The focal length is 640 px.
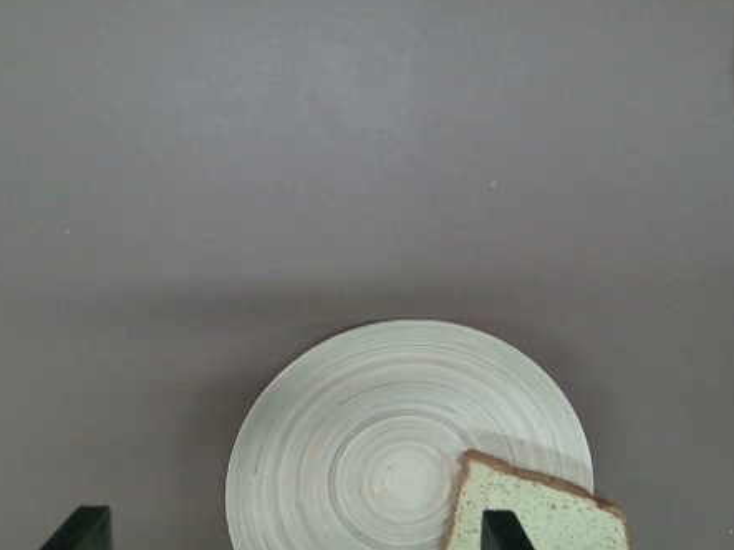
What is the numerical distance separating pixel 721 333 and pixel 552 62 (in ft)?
0.889

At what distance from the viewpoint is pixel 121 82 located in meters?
0.487

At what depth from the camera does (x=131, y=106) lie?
49.1 cm

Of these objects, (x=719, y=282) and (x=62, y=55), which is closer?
(x=62, y=55)

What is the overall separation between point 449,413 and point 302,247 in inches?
7.20

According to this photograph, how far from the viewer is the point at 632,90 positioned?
51.7cm

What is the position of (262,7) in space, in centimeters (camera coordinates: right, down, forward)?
(-8.0, -20.4, 48.6)

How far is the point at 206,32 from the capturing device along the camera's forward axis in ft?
1.594

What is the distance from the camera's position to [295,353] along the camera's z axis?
0.536 metres

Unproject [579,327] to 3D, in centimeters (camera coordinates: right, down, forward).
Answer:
(17.8, 4.4, 54.8)

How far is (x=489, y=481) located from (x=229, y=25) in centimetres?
41.6

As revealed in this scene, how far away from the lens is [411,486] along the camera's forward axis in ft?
1.804

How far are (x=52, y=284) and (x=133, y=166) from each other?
0.117 metres

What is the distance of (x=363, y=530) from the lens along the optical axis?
550 mm

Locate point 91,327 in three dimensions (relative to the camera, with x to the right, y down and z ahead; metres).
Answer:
(-0.226, 0.043, 0.516)

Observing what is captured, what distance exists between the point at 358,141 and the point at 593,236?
208mm

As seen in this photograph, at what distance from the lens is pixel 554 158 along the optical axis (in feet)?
1.712

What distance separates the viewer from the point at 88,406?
0.527 metres

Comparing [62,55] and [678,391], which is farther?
[678,391]

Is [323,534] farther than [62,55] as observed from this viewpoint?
Yes

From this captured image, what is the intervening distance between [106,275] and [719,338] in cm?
51.5
